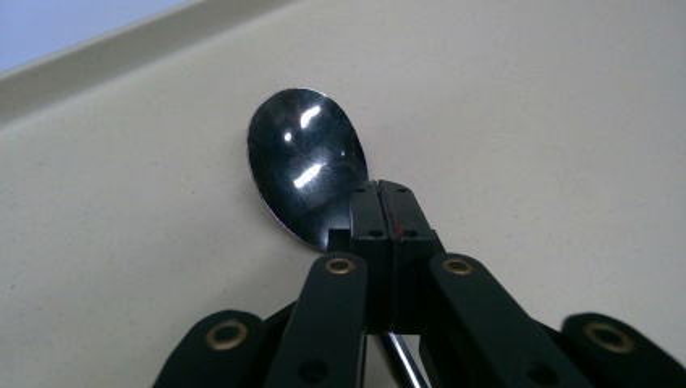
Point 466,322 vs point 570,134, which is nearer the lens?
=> Point 466,322 sits closer.
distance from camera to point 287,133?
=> Looks like 99 mm.
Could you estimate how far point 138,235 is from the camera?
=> Its depth is about 106 mm.
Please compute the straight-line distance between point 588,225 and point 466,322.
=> Around 96 mm, point to point.
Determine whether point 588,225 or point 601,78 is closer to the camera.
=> Pretty sure it's point 588,225.
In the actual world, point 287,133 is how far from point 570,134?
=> The distance is about 112 mm.
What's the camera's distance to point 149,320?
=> About 97 mm.
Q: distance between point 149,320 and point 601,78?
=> approx 194 mm
